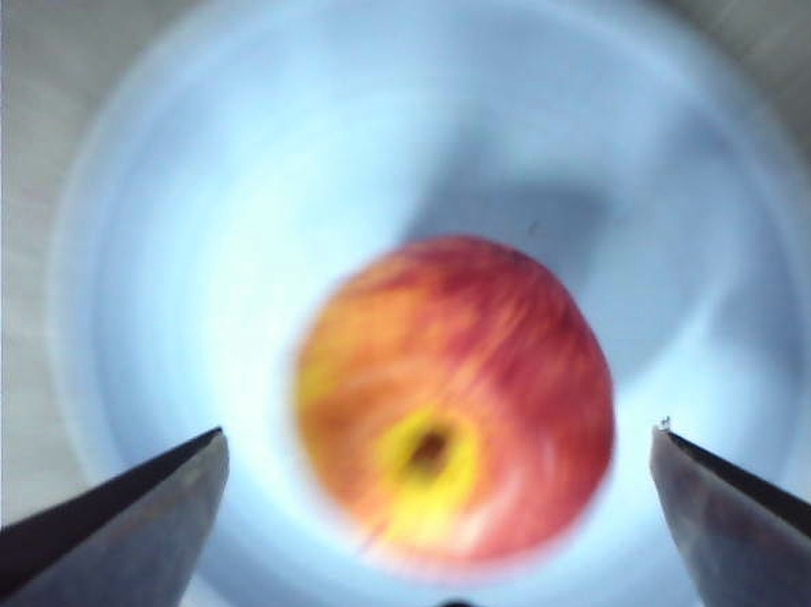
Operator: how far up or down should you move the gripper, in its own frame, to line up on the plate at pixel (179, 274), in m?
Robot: Up: 0.019 m
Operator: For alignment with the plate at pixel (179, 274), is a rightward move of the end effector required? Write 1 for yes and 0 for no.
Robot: 0
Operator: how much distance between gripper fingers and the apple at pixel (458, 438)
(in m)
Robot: Approximately 0.018 m
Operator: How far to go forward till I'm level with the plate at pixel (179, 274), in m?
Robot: Approximately 0.066 m
